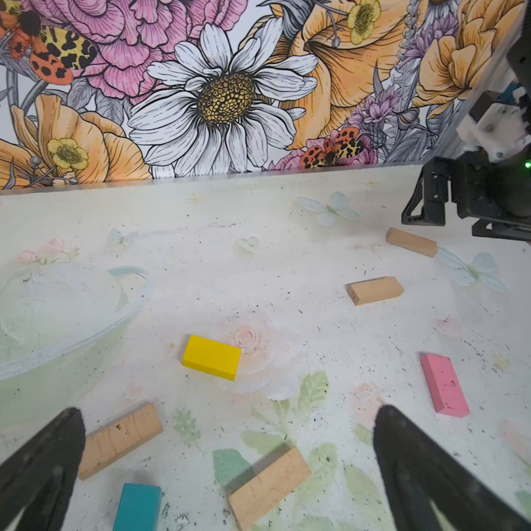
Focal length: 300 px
Which side of the frame should the tan bar be slid toward to align with the gripper? Answer: right
Lateral avoidance of the yellow block seen at column 211, row 357: which direction should the gripper move? Answer: right
Which is closer to the gripper's fingertips, the pink block seen at column 444, row 385 or the teal block seen at column 136, row 505? Answer: the teal block
vertically in the picture, does the yellow block seen at column 211, row 357 go down or up to reach the tan bar? Answer: down
